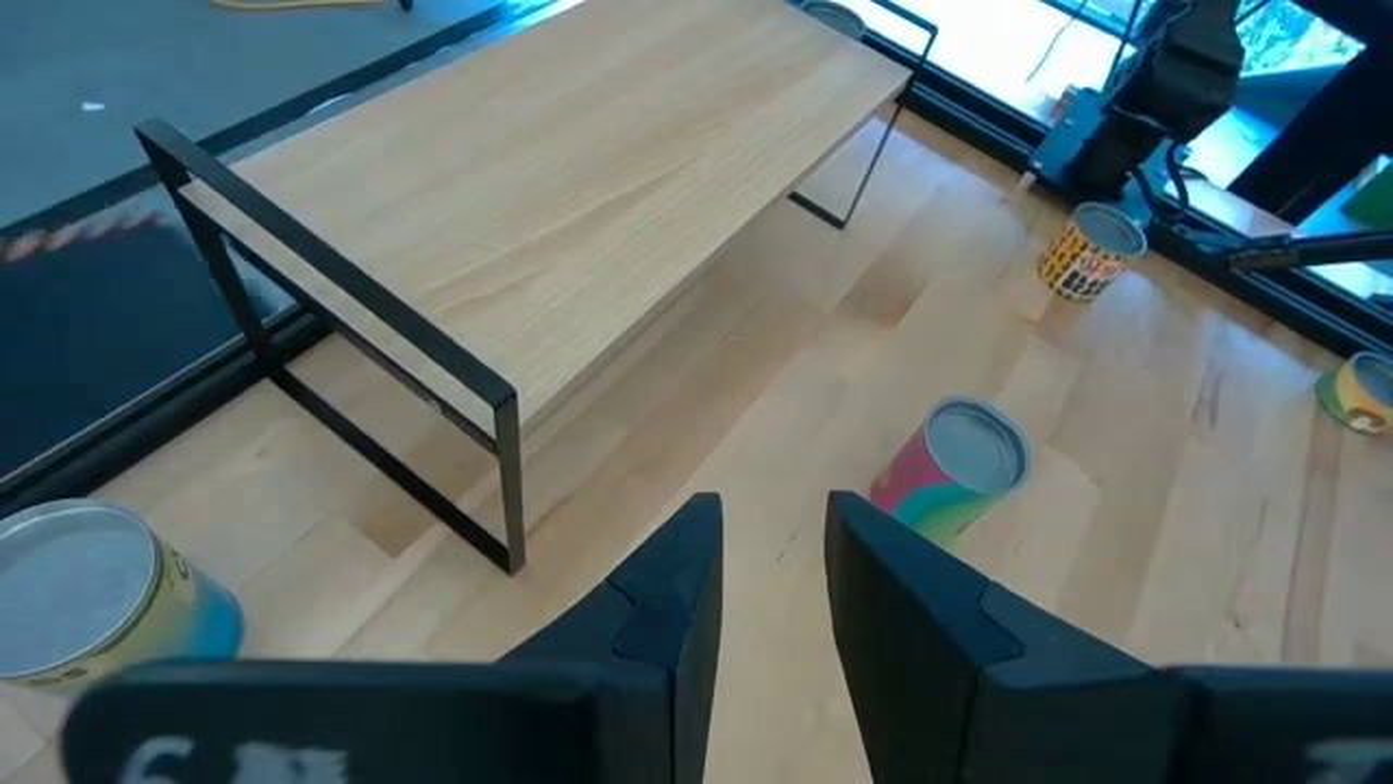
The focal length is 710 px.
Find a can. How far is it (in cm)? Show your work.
Pixel: (960, 464)
Edge pixels: (913, 437), (992, 502)
Span in pixels = √((992 − 913)² + (502 − 437)²) = 102 px
True span ≈ 5.5 cm
Depth = focal length × true span ÷ span in pixels = 710 × 5.5 ÷ 102 = 38.3 cm
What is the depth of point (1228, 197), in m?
0.758
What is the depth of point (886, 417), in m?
0.507
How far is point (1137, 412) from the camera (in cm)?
55.8
